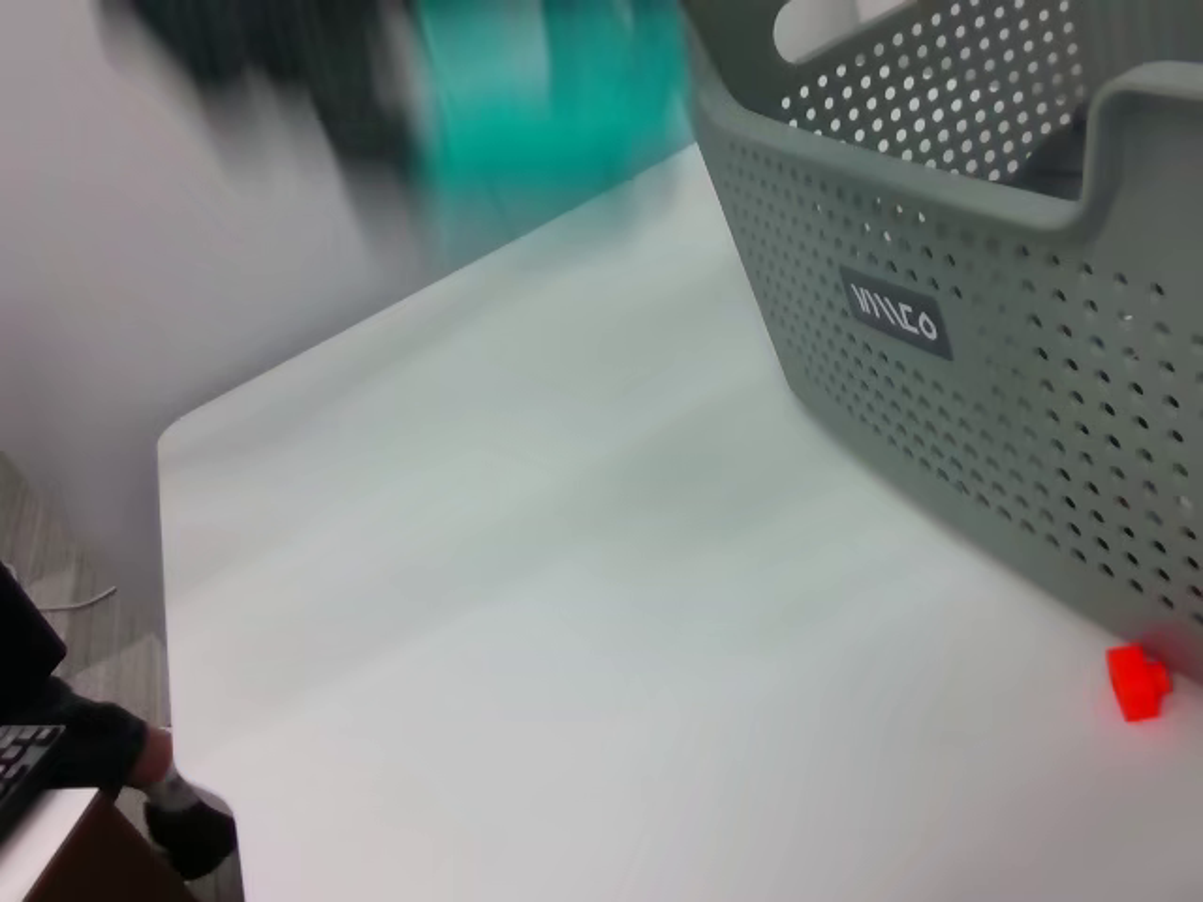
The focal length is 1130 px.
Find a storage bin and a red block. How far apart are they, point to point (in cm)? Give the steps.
Storage bin: pixel (978, 247), depth: about 29.6 cm
Red block: pixel (1138, 683), depth: about 33.1 cm
Offset in the image plane: about 13.2 cm
Depth offset = 33.1 - 29.6 = 3.5 cm
Distance = sqrt(offset in the image plane^2 + depth offset^2) = sqrt(13.2^2 + 3.5^2) = 13.7 cm
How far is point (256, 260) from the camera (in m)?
0.824
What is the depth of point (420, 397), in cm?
69.3
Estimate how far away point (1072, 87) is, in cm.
54.2
